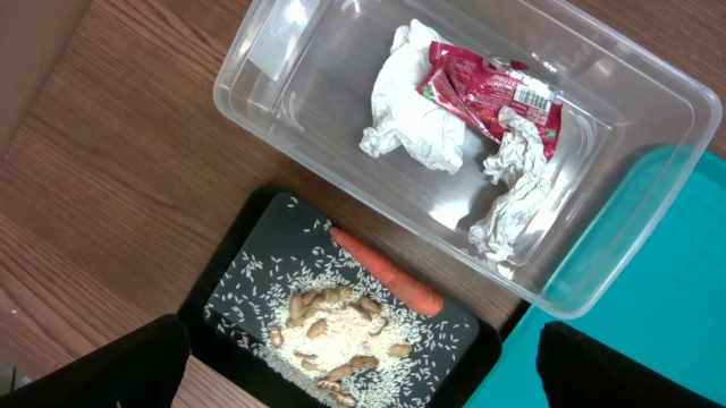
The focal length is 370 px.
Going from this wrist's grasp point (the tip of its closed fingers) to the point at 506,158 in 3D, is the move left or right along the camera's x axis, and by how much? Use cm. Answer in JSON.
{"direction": "right", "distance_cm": 12.1}

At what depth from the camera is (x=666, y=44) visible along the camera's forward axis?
0.34 metres

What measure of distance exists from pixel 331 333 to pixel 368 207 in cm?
13.3

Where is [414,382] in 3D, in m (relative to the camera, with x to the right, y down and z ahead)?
(0.052, 0.182, 0.377)

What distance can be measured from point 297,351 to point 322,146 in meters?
0.21

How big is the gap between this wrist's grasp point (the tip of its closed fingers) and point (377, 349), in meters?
0.30

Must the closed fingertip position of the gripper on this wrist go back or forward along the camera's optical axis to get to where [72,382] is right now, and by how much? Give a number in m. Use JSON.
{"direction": "back", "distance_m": 0.035}

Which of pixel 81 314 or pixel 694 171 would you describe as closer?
pixel 694 171

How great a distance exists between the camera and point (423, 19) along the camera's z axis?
1.146 ft

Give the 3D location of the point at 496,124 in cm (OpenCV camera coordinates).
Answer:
(11.2, -6.9, 31.1)

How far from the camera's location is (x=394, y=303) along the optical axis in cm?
36.9

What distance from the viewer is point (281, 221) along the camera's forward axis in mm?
373

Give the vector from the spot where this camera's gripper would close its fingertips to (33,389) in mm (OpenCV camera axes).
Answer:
(-52, -4, -37)

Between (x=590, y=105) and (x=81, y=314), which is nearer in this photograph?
(x=590, y=105)

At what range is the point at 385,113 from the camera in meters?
0.33

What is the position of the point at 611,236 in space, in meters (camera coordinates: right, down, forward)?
(0.203, 0.025, 0.300)

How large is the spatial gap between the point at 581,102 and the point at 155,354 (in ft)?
1.25

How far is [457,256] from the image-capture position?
31.3 centimetres

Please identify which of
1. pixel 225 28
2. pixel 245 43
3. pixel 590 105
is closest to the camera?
pixel 245 43

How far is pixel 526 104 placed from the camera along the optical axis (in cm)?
31.8

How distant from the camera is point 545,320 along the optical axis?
364mm

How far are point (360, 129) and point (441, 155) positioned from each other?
0.281 ft

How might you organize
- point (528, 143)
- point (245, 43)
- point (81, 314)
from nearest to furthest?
point (245, 43) < point (528, 143) < point (81, 314)

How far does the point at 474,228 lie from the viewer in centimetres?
32.4

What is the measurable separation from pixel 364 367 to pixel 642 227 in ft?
0.90

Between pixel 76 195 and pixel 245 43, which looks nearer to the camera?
pixel 245 43

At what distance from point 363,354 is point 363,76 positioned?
0.28m
